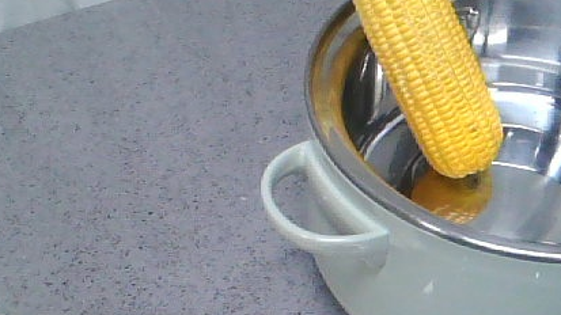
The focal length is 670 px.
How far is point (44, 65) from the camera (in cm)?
57.5
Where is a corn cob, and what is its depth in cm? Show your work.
Location: (409, 19)
Endpoints: (387, 77), (466, 38)
Size in pixels = √((466 − 387)² + (77 − 38)²) = 88 px
Actual size ≈ 4.8 cm
Depth = focal length × actual size / size in pixels = 670 × 4.8 / 88 = 36.5 cm
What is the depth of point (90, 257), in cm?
44.6
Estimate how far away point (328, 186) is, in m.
0.319
